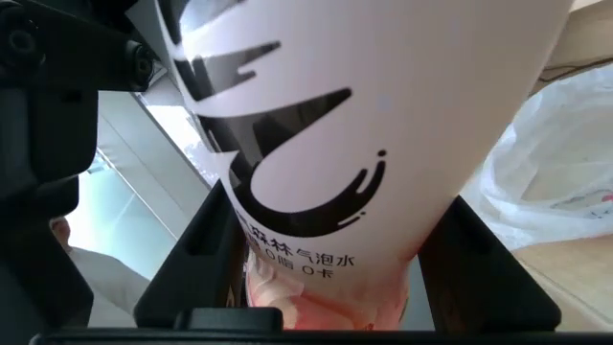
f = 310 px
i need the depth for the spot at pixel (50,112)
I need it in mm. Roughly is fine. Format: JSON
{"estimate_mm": 117}
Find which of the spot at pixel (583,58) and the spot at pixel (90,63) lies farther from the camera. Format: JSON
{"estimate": "spot at pixel (583,58)"}
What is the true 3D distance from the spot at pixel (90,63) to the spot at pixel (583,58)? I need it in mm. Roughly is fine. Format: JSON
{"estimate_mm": 1015}
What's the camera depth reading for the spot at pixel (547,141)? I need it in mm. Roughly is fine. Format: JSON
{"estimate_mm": 496}
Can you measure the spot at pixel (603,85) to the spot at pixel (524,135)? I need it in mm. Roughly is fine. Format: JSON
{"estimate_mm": 121}
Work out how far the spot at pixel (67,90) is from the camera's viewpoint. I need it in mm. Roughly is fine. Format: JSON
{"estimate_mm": 121}
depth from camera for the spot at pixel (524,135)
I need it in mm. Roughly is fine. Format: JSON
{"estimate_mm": 487}
